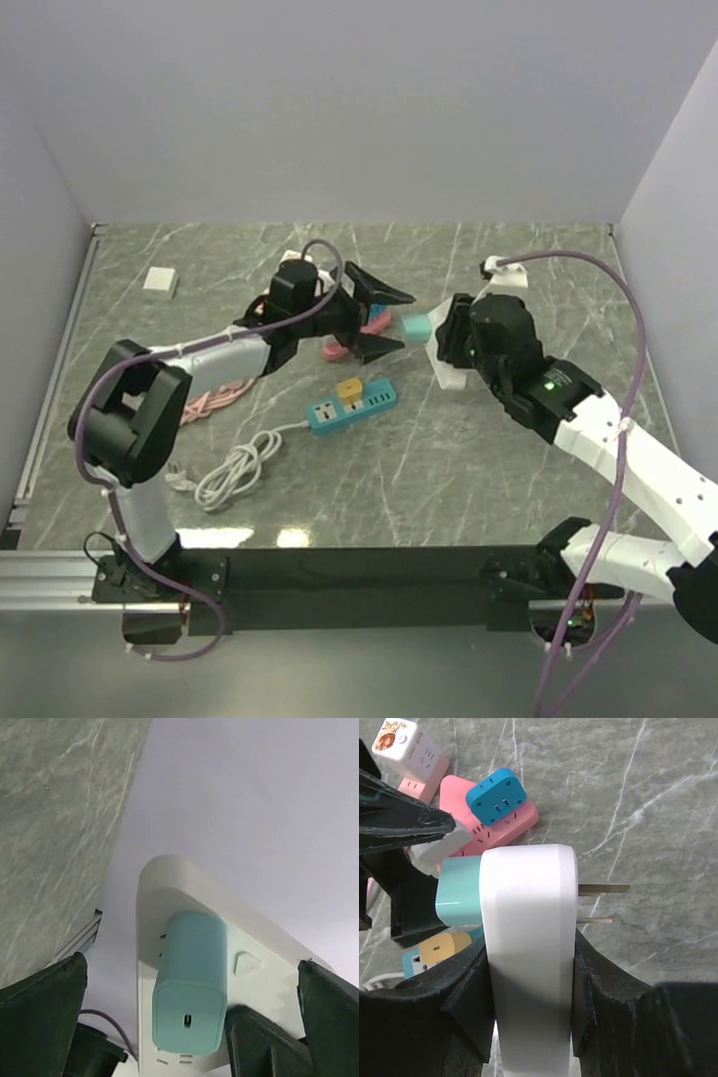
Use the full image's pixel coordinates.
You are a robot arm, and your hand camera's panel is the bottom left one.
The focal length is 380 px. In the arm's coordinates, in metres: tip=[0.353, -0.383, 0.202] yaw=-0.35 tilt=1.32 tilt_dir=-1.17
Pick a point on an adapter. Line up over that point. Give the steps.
Adapter: at (190, 981)
Spot straight below the gripper: (190, 965)
Gap right in the picture ≈ -0.003 m
Gap up in the picture ≈ 0.011 m (as if seen from straight overhead; perspective puts the point's pixel below the landing spot)
Picture right, in the arm's axes = (cos(yaw), sin(yaw)) = (cos(-0.35), sin(-0.35)) = (0.939, -0.343)
Picture up, in the arm's axes = (-sin(yaw), cos(yaw)) = (0.343, 0.939)
Move = gap right × picture right + gap up × picture up = -0.003 × (0.939, -0.343) + 0.011 × (0.343, 0.939) = (0.001, 0.011) m
Goal = tip + move = (0.353, -0.383) + (0.001, 0.011) = (0.354, -0.372) m
Length of the move = √(0.001² + 0.011²) = 0.011 m
Lined up to begin with (within 0.02 m)? 0.011 < 0.02, so yes
